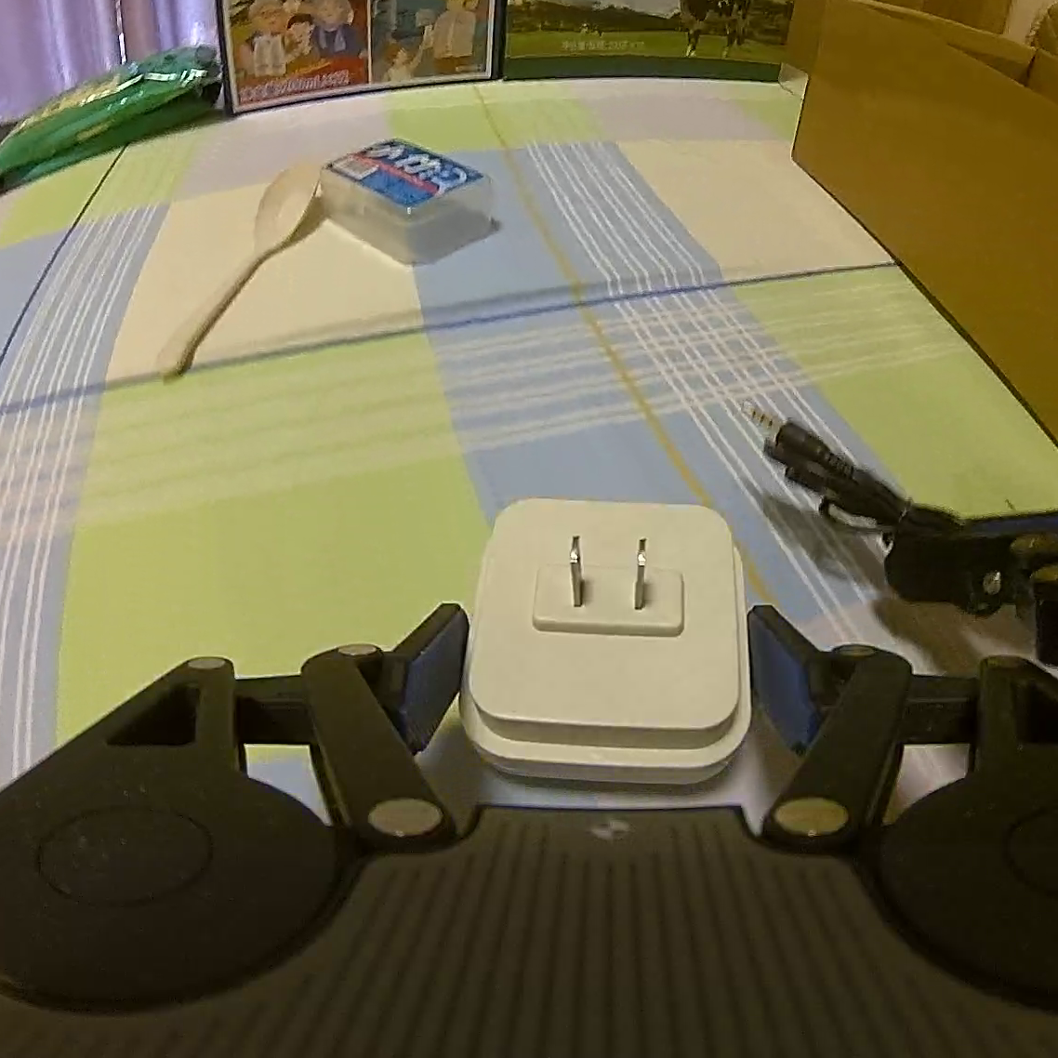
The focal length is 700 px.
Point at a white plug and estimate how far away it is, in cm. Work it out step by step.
Pixel: (606, 659)
Opposite edges: (469, 636), (746, 647)
Apparent span = sqrt((746 - 469)^2 + (647 - 636)^2) = 277 px
Real span: about 5.5 cm
Depth = focal length * real span / apparent span = 700 * 5.5 / 277 = 13.9 cm
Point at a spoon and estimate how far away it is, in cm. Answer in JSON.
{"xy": [286, 202], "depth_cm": 32.5}
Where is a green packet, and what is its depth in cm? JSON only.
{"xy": [90, 113], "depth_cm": 36.6}
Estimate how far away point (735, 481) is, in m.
0.24
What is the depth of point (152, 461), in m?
0.21
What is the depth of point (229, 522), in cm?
20.3
